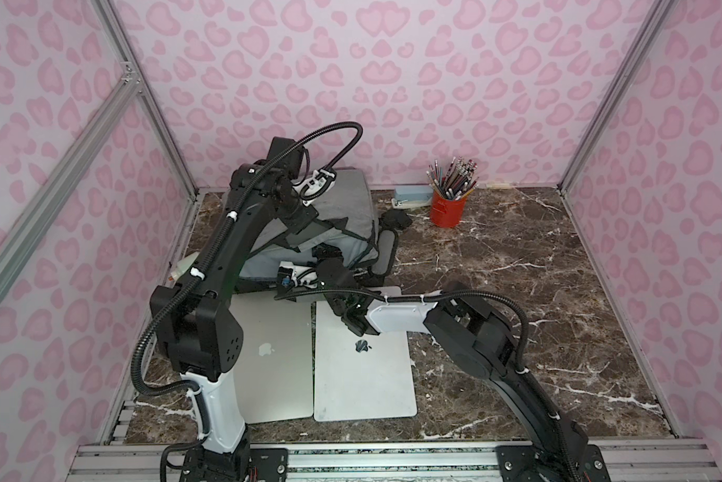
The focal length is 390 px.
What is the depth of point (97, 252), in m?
0.850
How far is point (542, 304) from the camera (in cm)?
98.0
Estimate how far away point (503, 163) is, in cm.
121.0
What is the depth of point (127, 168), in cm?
96.8
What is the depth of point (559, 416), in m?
0.616
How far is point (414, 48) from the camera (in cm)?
94.6
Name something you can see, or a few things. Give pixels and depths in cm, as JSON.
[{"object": "bundle of coloured pencils", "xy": [460, 178], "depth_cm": 104.2}, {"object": "red pencil cup", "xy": [443, 211], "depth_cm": 108.3}]
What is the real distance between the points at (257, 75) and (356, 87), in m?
0.251
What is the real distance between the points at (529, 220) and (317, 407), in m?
0.781
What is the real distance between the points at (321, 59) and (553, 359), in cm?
89.2
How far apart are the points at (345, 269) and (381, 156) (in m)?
0.517
